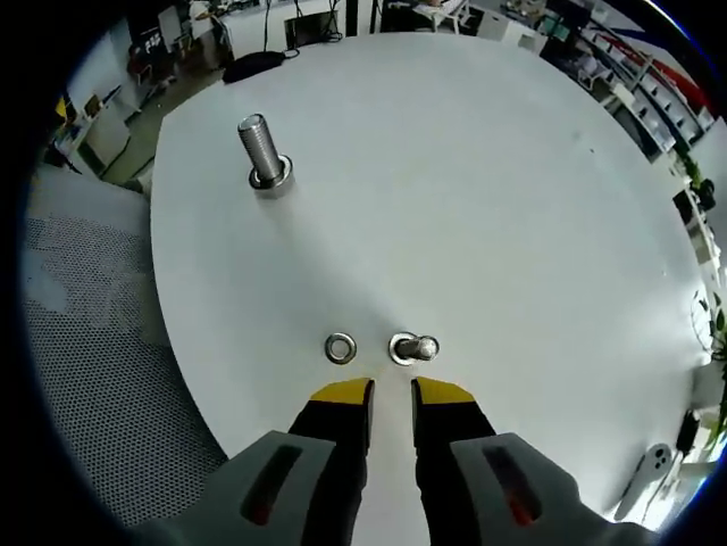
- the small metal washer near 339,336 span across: 1.9 cm
